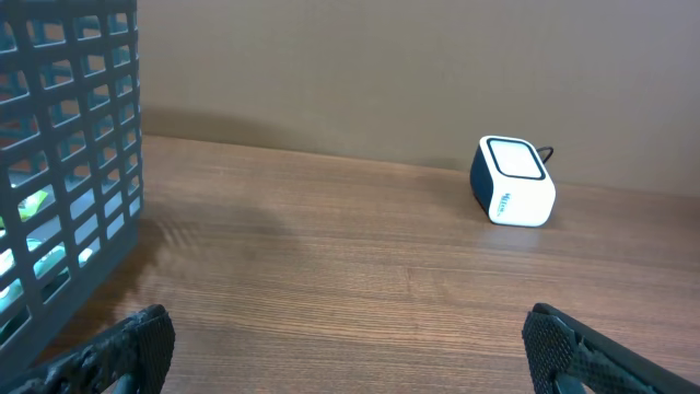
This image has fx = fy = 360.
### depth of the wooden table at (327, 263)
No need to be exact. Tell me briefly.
Somewhere near 38cm.

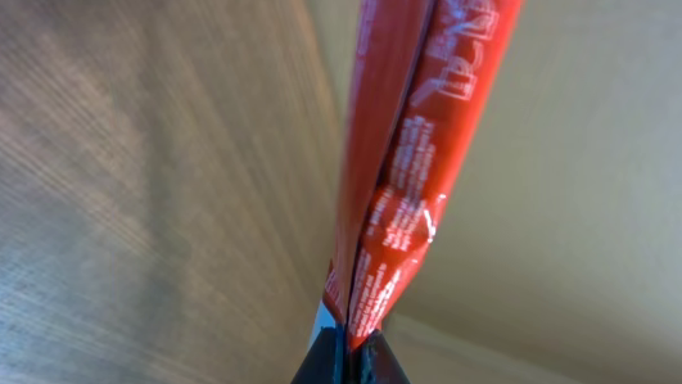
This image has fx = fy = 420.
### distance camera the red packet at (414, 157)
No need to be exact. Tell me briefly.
7cm or so.

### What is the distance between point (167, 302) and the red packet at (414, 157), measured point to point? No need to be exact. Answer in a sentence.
My estimate is 19cm.

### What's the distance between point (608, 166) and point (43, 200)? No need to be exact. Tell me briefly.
Roughly 30cm.

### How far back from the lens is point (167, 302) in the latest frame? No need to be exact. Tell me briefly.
Approximately 21cm.

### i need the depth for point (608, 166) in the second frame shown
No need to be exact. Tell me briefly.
Somewhere near 27cm.

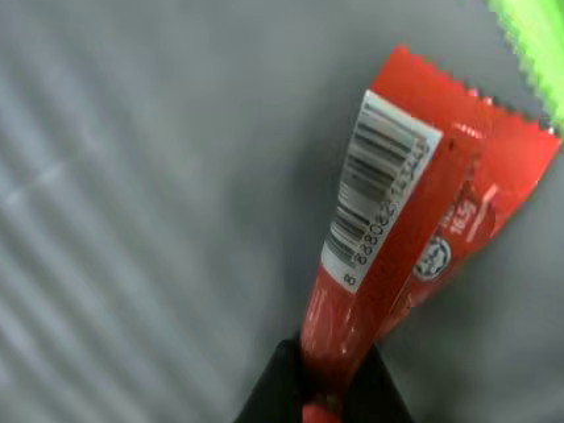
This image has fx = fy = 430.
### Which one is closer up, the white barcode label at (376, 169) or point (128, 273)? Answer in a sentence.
It's the white barcode label at (376, 169).

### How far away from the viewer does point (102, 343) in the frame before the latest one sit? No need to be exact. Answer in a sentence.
It's 18cm away.

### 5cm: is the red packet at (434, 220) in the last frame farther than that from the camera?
yes

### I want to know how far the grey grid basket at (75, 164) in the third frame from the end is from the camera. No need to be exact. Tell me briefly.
About 24cm from the camera.

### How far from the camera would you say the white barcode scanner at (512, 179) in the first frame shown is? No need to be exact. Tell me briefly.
Roughly 47cm.

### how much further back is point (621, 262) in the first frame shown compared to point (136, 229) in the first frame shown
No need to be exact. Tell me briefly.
Close to 9cm.

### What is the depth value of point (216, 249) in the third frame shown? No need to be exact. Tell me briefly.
Around 10cm.

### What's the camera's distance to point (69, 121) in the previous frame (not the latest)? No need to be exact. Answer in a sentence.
That's 15cm.

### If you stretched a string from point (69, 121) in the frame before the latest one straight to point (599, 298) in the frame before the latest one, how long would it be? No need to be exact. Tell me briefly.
About 46cm apart.

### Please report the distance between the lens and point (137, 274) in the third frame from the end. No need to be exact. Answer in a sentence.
The depth is 33cm.

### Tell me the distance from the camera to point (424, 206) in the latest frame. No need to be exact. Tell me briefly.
Close to 8cm.

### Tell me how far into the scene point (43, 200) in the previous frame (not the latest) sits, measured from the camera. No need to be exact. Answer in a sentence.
I'd say 14cm.

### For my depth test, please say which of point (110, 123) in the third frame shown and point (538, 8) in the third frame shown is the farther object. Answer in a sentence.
It would be point (110, 123) in the third frame shown.

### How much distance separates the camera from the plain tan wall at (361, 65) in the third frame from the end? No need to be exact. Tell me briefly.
Approximately 56cm.

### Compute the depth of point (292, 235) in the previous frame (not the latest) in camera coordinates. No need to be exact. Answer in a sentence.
It's roughly 33cm from the lens.

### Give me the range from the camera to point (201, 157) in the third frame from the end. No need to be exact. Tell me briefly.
About 56cm from the camera.

